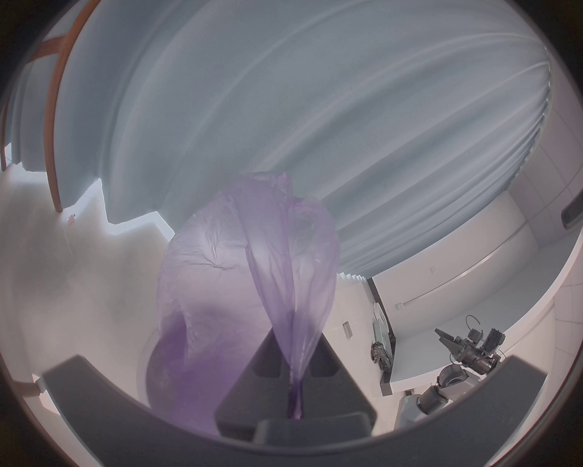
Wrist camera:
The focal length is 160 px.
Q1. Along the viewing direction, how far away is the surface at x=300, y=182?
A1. 38.0 centimeters

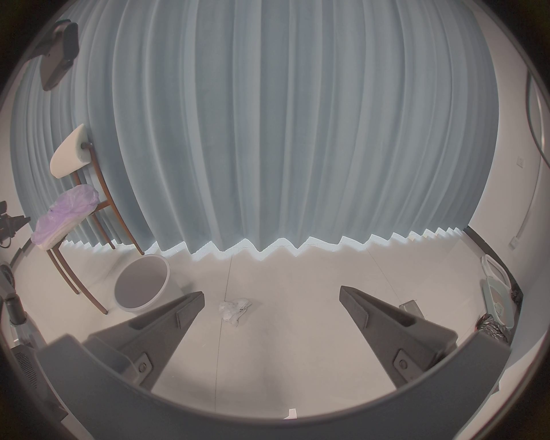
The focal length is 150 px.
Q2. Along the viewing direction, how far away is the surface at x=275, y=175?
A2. 57.7 centimeters

